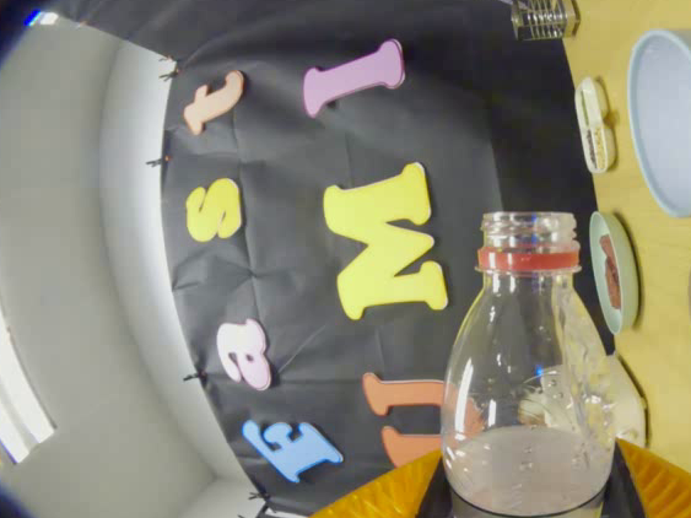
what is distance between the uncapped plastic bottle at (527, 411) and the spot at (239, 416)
That's roughly 59 inches.

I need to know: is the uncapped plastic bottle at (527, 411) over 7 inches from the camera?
nope

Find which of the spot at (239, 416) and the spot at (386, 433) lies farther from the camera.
It would be the spot at (239, 416).

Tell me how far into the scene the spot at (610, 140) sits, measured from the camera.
It's about 17 inches away.

